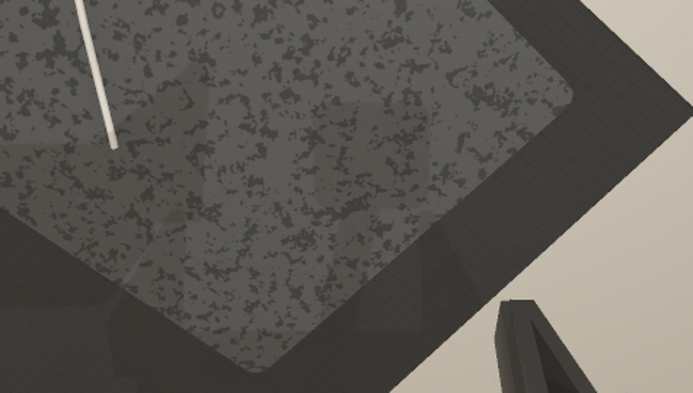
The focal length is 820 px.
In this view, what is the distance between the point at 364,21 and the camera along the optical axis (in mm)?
396

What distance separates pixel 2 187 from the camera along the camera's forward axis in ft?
1.411

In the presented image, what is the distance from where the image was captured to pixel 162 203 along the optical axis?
440 millimetres

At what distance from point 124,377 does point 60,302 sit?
0.065 meters

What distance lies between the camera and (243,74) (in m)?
0.406

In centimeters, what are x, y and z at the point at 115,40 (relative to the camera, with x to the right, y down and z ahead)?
(-11.2, -7.6, 39.4)

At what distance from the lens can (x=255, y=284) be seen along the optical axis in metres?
0.471

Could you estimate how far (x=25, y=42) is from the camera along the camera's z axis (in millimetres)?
392

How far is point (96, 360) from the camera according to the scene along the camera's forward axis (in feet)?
1.618

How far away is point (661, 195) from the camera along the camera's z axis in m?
1.328

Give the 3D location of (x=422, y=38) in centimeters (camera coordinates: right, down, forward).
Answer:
(3.8, -7.9, 40.2)

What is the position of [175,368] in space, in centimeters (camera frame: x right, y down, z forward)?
(-10.3, 10.4, 50.0)

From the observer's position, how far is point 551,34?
16.00 inches
